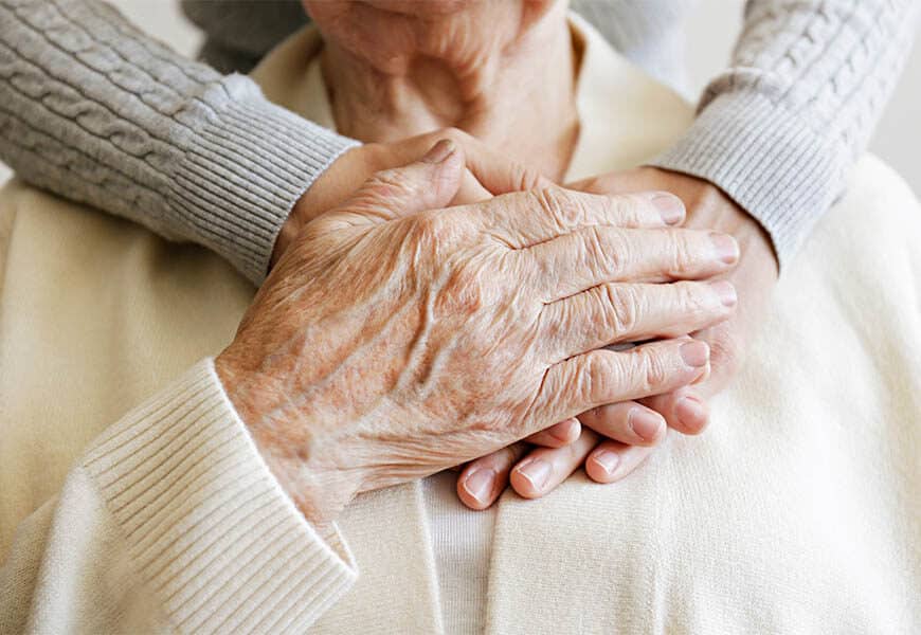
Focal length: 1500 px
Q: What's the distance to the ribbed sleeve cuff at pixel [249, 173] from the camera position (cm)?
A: ~57 cm
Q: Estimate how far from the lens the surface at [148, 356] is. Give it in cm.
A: ~58 cm
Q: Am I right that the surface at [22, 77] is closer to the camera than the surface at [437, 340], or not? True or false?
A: False
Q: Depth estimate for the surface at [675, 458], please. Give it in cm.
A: ~53 cm
